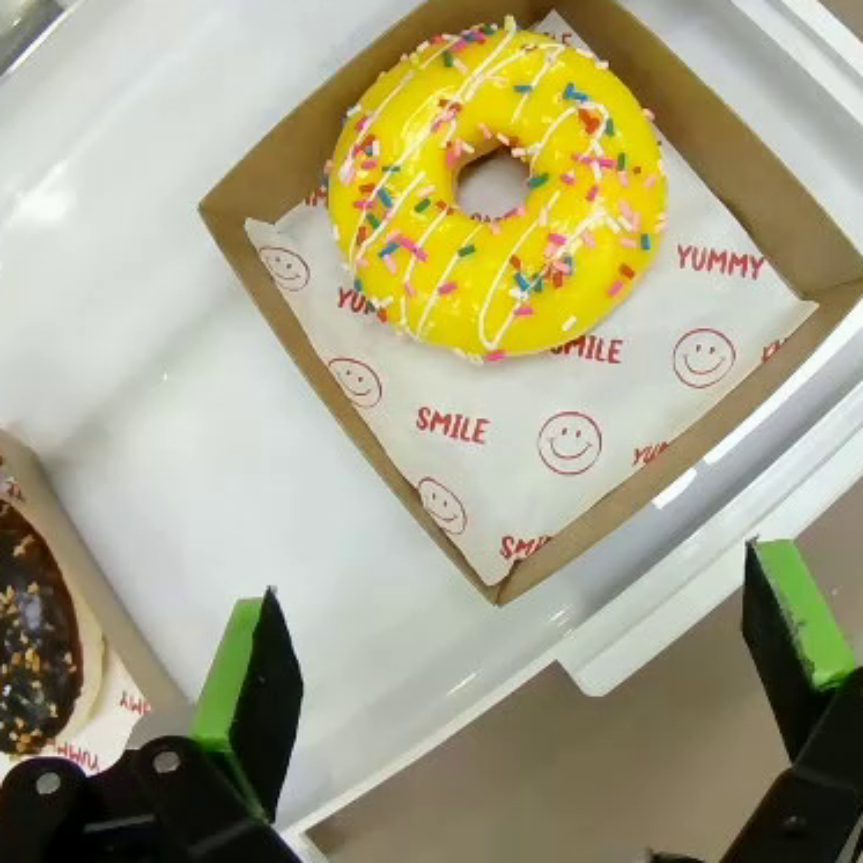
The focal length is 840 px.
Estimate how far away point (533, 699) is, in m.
0.234
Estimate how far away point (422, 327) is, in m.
0.221
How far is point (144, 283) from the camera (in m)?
0.268
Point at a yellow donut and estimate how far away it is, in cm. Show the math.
Pixel: (521, 283)
Edges: (344, 124), (648, 261)
Size in pixels = √((648 − 344)² + (261 − 124)²) = 333 px
Physical size ≈ 9.1 cm
Distance = focal length × physical size ÷ size in pixels = 840 × 9.1 ÷ 333 = 23.0 cm
